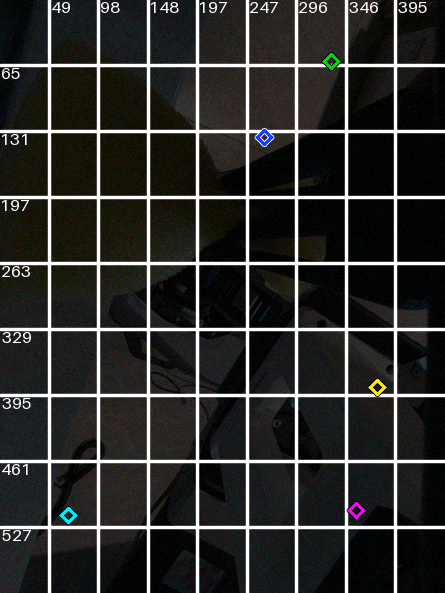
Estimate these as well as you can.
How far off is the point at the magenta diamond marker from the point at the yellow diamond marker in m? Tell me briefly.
0.155 meters or so.

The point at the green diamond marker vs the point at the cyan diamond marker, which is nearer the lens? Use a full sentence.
The point at the green diamond marker is the nearer one.

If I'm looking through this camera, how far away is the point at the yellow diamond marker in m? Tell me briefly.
Its depth is about 0.359 meters.

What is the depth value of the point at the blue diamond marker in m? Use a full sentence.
The point at the blue diamond marker sits about 1.230 meters away.

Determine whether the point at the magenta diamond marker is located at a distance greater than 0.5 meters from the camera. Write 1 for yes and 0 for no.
0

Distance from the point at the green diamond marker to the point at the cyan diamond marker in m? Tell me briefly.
They're about 1.818 meters apart.

